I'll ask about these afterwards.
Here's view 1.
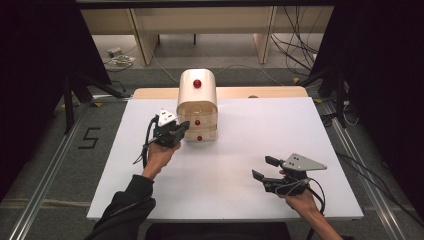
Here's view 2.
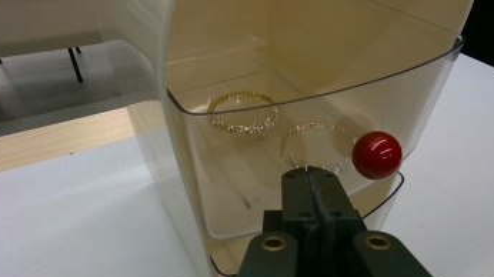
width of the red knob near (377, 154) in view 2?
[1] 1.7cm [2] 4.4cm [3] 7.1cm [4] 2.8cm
1
